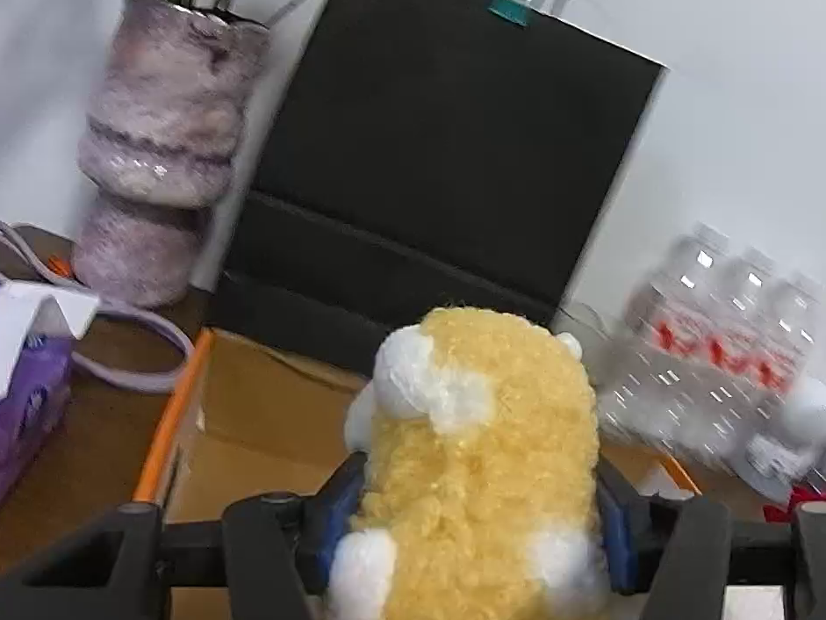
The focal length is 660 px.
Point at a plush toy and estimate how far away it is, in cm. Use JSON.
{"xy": [471, 543], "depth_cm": 10.5}
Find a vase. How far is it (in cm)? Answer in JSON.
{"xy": [159, 142], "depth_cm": 41.7}
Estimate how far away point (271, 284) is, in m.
0.47
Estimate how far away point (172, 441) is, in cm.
26.1
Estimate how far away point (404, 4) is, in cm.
42.5
